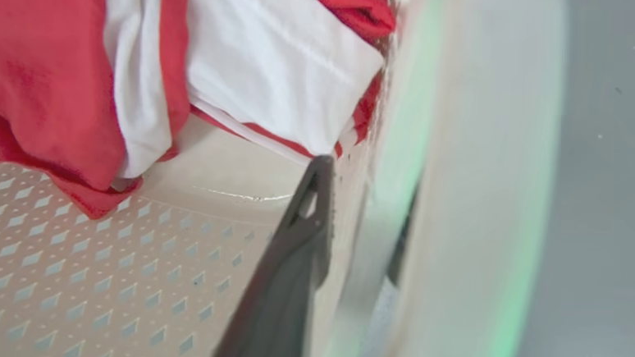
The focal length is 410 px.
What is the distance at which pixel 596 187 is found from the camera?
19.6cm

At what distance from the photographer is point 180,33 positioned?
0.514ft

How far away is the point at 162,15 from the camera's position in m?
0.151

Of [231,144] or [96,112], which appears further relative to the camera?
[231,144]

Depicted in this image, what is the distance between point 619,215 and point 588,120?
0.054 m

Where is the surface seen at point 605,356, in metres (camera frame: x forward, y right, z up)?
(0.228, 0.167, -0.104)

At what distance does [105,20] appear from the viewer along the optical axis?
14.7 centimetres

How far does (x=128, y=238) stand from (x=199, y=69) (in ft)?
0.346

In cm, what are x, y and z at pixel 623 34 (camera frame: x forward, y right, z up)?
(16.8, 13.9, 6.5)

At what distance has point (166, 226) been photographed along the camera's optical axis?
224mm

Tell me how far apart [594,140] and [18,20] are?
258 mm

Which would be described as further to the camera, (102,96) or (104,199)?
(104,199)

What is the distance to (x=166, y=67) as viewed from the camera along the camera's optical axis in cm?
16.0

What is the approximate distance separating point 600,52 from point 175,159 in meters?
0.222

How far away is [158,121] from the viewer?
0.171 m

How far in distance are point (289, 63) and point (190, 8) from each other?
0.044m

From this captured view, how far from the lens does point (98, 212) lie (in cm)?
22.5

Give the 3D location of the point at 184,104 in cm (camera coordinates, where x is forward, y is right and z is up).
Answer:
(17.1, -5.6, 3.1)

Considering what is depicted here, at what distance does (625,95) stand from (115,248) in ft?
0.857

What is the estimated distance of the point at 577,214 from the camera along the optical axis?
0.667 ft

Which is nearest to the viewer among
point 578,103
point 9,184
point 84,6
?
point 84,6

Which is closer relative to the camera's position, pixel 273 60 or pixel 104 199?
pixel 273 60

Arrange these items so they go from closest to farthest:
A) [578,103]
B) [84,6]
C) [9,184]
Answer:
[84,6] → [578,103] → [9,184]
